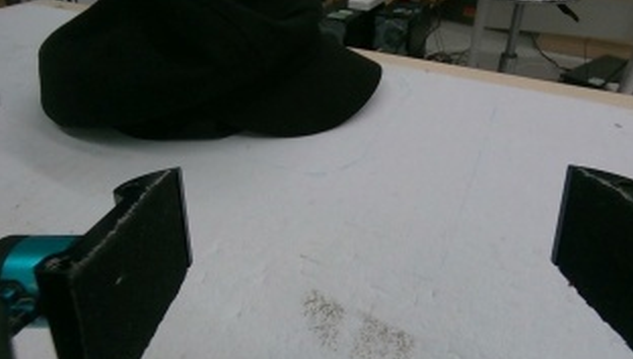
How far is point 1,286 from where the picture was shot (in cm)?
6.9

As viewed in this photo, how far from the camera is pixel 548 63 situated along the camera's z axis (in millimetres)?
2147

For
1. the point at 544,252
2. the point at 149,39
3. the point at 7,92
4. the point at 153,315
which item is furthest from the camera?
the point at 7,92

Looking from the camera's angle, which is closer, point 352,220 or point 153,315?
point 153,315

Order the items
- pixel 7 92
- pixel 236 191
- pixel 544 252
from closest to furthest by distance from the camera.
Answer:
pixel 544 252, pixel 236 191, pixel 7 92

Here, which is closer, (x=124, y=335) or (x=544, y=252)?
(x=124, y=335)

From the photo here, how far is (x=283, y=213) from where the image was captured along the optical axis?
9.81 inches

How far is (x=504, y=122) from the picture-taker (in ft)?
1.10

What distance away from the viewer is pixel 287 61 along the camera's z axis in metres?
0.33

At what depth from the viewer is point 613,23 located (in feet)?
5.81

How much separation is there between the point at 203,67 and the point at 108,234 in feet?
0.78

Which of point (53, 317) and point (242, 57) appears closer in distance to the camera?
point (53, 317)

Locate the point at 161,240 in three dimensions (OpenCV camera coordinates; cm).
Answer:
(-3.0, 1.2, 8.7)

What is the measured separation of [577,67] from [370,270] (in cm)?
216.9

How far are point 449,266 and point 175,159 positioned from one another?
7.42 inches

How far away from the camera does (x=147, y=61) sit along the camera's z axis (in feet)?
0.95

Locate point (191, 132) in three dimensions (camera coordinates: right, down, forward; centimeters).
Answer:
(-8.9, -3.4, 31.7)

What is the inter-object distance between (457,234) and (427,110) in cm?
14.7

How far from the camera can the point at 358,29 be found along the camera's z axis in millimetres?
1650

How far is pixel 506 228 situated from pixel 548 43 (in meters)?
2.46

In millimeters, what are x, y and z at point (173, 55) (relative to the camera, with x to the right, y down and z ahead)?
(-95, -83, 295)

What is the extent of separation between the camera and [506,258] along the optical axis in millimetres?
218
